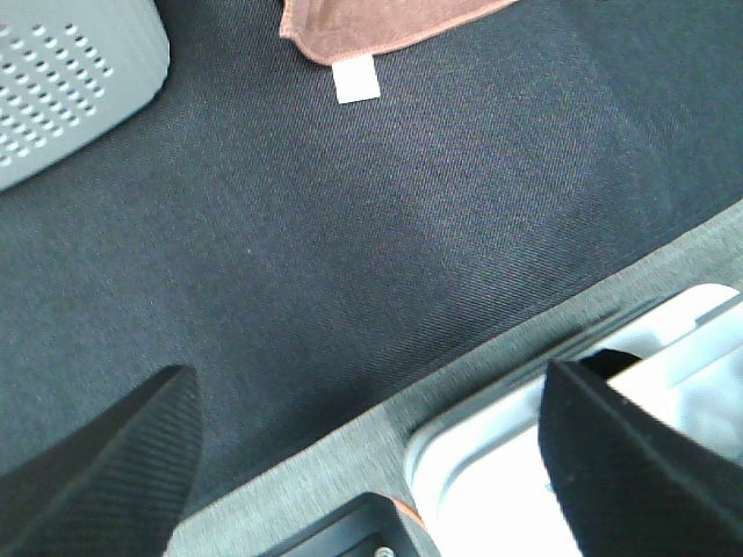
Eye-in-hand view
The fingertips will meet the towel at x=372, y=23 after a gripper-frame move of 0.2 in right, 3.1 in up and 11.4 in forward.
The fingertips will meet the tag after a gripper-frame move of 0.2 in left, 1.8 in up and 10.7 in forward.
